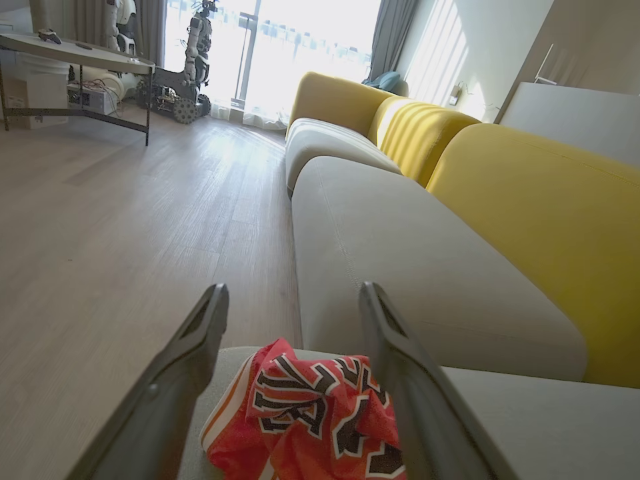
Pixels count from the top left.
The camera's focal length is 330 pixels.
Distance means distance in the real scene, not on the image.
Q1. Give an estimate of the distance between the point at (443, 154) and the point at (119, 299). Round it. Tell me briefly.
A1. Best guess: 5 ft.

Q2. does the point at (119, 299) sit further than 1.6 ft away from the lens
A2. Yes.

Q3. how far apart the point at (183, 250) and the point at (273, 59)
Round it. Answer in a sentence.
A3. My estimate is 10 ft.

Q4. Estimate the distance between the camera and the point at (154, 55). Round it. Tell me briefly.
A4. Roughly 10 ft from the viewpoint.

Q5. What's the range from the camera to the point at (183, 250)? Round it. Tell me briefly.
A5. Depth: 4 ft.

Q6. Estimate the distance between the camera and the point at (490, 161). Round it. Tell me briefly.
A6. Estimated at 4 ft.

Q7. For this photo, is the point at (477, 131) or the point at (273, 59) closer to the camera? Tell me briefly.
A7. The point at (477, 131), it seems.

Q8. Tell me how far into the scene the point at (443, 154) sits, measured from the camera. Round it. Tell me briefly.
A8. Approximately 5 ft.

